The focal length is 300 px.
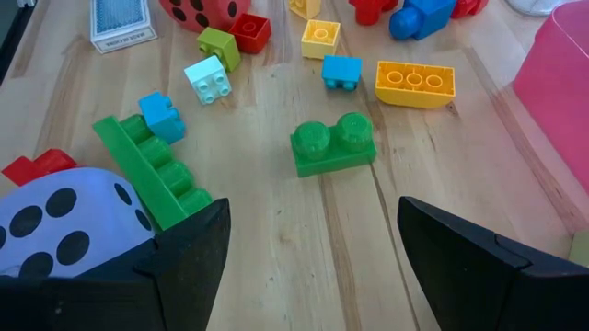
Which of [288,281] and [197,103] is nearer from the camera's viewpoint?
[288,281]

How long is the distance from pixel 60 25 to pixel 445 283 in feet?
1.574

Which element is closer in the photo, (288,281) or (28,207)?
(28,207)

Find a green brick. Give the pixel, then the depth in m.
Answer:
[332,143], 0.226 m

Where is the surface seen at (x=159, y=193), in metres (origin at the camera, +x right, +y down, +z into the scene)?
(-0.095, 0.020, 0.211)

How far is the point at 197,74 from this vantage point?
262 millimetres

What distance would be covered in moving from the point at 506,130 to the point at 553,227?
8.3 cm

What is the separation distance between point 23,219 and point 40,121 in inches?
7.37

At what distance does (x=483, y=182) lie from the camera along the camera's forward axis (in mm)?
229

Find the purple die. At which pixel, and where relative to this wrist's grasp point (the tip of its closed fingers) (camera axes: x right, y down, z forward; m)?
[64,221], offset (-0.131, 0.011, 0.047)

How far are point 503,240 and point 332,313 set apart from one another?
15.0 cm

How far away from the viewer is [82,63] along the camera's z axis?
328mm

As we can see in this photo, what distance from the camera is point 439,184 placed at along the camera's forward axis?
0.759ft

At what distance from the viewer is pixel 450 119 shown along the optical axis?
25.7 cm

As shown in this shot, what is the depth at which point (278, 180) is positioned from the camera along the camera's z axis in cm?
24.4

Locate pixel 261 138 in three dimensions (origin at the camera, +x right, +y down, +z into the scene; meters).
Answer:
(-0.028, -0.024, 0.264)

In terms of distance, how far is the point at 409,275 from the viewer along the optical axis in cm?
20.3

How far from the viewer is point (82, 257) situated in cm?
14.6

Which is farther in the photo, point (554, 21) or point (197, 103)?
point (197, 103)
